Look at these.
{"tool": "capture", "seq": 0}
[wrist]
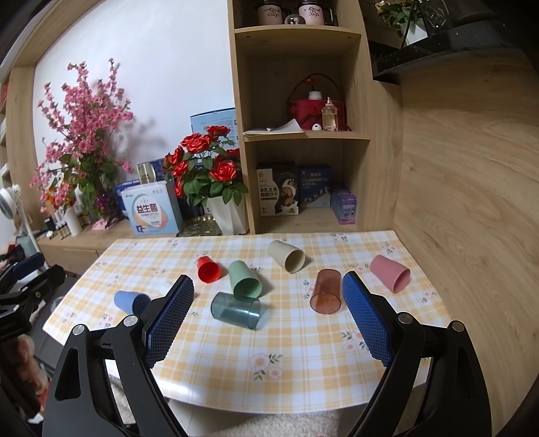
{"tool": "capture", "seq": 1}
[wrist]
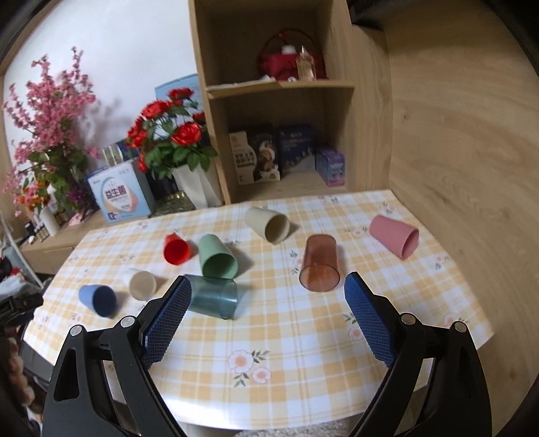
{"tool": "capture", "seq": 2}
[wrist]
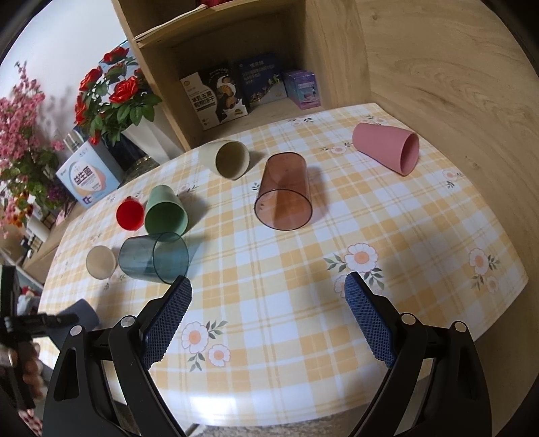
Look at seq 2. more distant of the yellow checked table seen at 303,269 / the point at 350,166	the point at 350,166
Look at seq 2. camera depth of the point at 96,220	489 mm
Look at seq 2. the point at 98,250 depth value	293 mm
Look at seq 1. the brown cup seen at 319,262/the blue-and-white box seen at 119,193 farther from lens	the blue-and-white box
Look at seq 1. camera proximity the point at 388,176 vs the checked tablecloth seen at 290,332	the checked tablecloth seen at 290,332
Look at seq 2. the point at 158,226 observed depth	316 mm
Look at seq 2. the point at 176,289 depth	93 mm
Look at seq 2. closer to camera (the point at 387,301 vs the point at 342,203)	the point at 387,301
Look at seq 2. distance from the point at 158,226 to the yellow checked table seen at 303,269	242 mm
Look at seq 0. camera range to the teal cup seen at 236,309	390 mm
